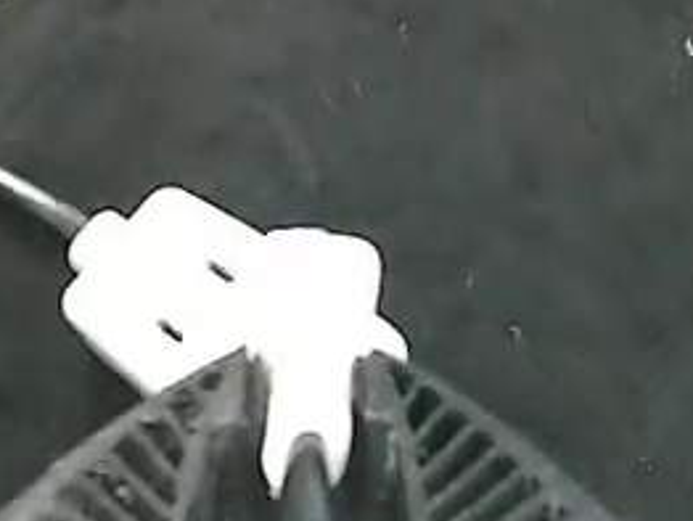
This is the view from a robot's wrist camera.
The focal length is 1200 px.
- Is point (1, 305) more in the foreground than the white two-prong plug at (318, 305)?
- no
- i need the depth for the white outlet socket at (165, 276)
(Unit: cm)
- 18.0 centimeters
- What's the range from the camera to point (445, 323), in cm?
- 20.0 centimeters
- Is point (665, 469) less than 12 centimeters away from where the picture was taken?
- no
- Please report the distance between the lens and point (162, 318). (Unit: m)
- 0.178 meters
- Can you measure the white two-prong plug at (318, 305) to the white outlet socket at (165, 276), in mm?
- 44 millimeters
